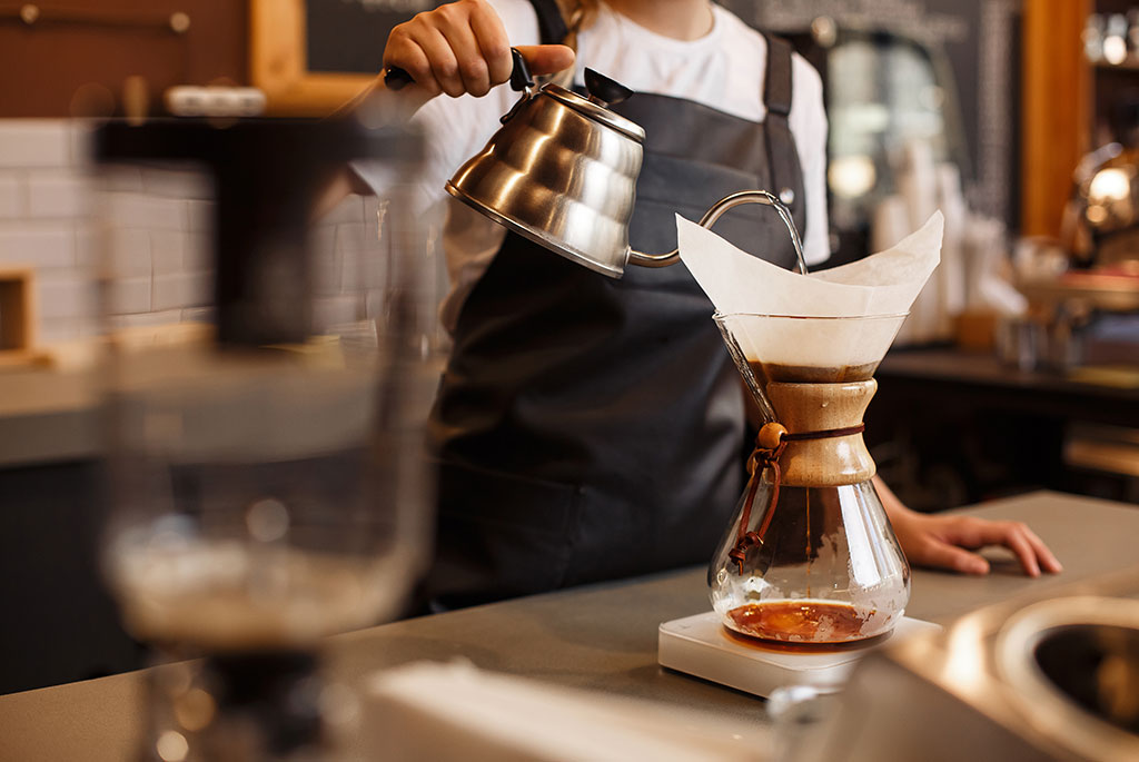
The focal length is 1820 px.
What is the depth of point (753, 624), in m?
1.155
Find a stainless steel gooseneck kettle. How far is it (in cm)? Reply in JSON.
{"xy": [573, 174], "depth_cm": 117.0}
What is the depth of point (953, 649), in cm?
81.2
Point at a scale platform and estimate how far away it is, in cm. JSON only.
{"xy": [756, 657], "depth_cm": 112.7}
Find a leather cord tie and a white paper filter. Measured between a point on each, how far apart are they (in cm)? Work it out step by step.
Leather cord tie: at (770, 461), depth ≈ 114.8 cm
White paper filter: at (811, 296), depth ≈ 110.4 cm
Gap in the image plane ≈ 10.3 cm
Depth gap = 114.8 - 110.4 = 4.4 cm
Distance = sqrt(gap in the image plane^2 + depth gap^2) = sqrt(10.3^2 + 4.4^2) = 11.2 cm
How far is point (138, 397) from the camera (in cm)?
76.9
